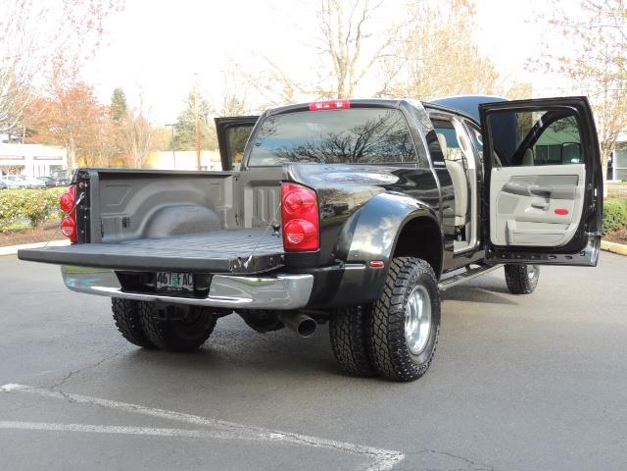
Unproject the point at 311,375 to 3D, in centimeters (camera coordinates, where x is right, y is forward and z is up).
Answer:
(-2, 479, -102)

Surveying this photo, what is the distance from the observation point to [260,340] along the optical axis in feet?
19.3

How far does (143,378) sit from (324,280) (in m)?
1.74

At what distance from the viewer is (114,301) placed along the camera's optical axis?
17.3ft

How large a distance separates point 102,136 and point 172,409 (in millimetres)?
36401

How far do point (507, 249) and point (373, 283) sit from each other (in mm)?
2373

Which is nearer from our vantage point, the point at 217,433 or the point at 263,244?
the point at 217,433

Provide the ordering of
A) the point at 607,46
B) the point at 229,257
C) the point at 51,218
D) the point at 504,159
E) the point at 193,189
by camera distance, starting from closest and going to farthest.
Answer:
1. the point at 229,257
2. the point at 193,189
3. the point at 504,159
4. the point at 607,46
5. the point at 51,218

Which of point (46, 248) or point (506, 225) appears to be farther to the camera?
point (506, 225)

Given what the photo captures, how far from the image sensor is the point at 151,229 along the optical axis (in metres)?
5.01

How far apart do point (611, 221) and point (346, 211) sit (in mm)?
10602

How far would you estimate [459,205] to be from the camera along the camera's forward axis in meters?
5.97

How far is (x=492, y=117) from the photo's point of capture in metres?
6.66

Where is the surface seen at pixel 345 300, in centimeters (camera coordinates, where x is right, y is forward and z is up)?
(20, 409, -41)

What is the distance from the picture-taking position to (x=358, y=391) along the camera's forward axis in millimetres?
4406

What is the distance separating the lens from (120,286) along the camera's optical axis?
428 cm

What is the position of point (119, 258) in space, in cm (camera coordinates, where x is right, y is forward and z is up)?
(-118, 399, -14)

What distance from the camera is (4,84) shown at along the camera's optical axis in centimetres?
1346

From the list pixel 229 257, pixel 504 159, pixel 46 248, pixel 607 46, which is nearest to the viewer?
pixel 229 257

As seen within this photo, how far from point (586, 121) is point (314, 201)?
3.12m

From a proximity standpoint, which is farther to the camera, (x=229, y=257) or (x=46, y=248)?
(x=46, y=248)

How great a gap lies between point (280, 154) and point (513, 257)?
7.64ft

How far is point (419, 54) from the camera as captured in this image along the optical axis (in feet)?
63.2
